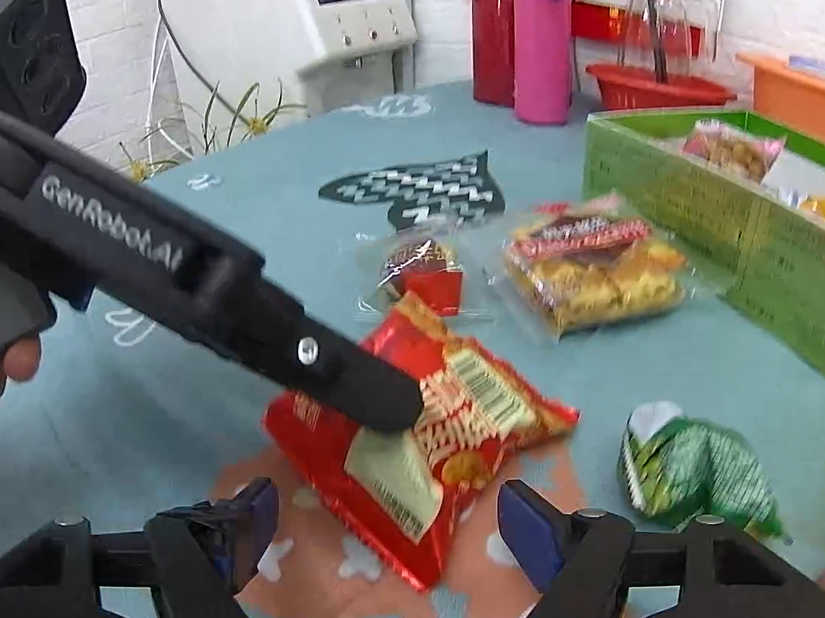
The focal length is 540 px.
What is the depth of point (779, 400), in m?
0.194
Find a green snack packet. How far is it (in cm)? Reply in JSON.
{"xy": [683, 468], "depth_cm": 13.7}
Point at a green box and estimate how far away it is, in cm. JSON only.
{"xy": [804, 305], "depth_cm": 20.2}
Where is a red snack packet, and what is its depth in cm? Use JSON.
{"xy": [402, 491], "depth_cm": 15.2}
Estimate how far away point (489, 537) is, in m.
0.164
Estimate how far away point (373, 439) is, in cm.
15.7
